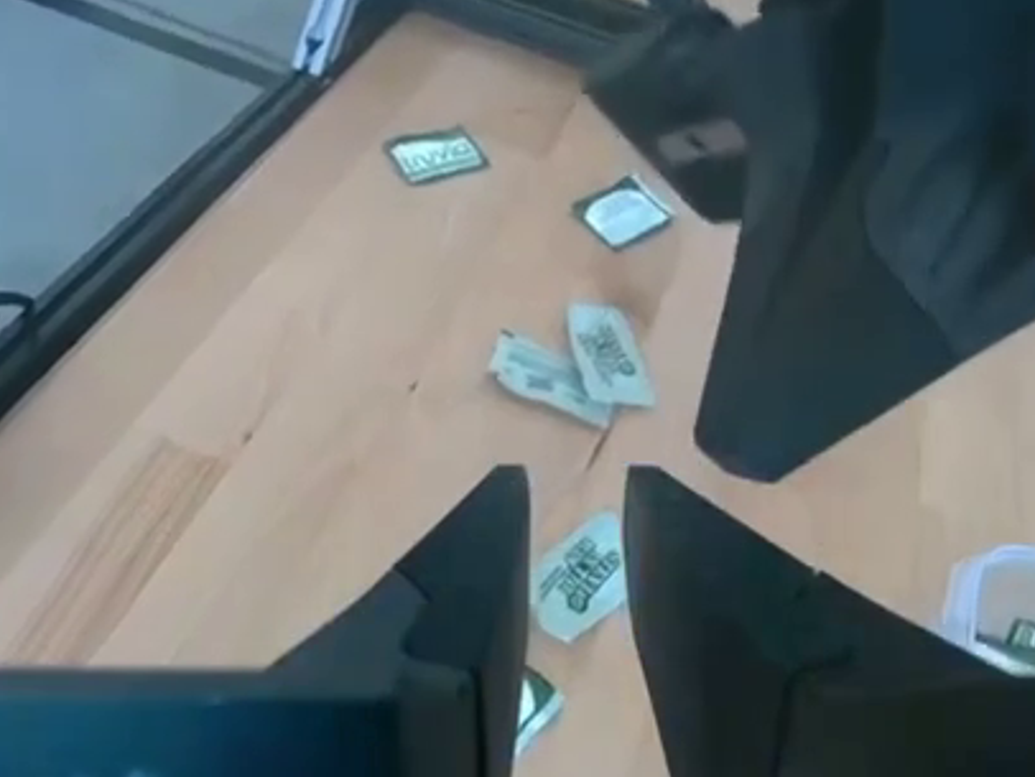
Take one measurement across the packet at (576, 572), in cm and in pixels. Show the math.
Physical size ~ 4.2 cm
Edges: (574, 530), (581, 632)
Size in the image = sqrt((581 - 574)**2 + (632 - 530)**2) = 102 px
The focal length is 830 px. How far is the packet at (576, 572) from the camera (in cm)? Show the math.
Depth = focal length * physical size / size in the image = 830 * 4.2 / 102 = 34.2 cm
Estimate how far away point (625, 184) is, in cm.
48.5
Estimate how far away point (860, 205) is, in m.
0.12
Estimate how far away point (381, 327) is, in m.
0.40
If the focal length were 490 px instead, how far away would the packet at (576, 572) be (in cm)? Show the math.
Depth = focal length * physical size / size in the image = 490 * 4.2 / 102 = 20.2 cm
